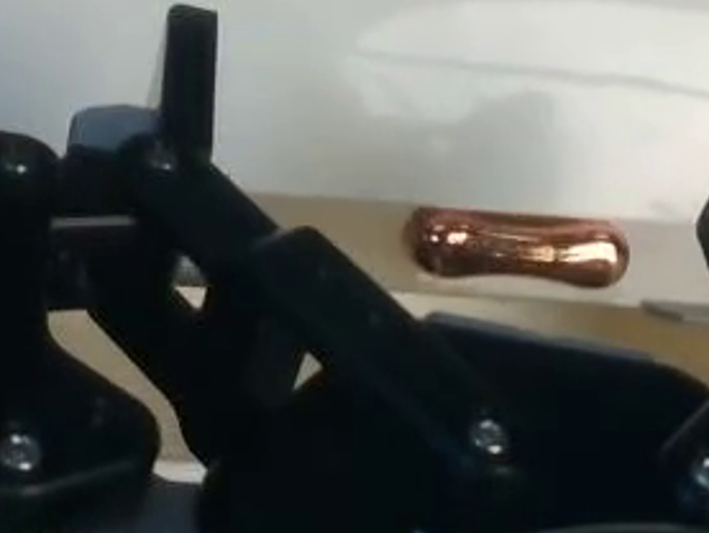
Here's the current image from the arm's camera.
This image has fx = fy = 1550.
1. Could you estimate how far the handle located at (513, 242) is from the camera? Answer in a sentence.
The handle located at (513, 242) has a depth from the camera of 31.1 cm.
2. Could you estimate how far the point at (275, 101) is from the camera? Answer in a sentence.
The point at (275, 101) has a depth from the camera of 29.6 cm.
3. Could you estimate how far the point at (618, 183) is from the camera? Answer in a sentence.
The point at (618, 183) has a depth from the camera of 31.0 cm.
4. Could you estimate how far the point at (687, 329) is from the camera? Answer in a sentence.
The point at (687, 329) has a depth from the camera of 33.7 cm.
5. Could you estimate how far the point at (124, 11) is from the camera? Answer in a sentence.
The point at (124, 11) has a depth from the camera of 29.3 cm.
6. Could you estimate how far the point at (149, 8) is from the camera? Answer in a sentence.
The point at (149, 8) has a depth from the camera of 29.4 cm.
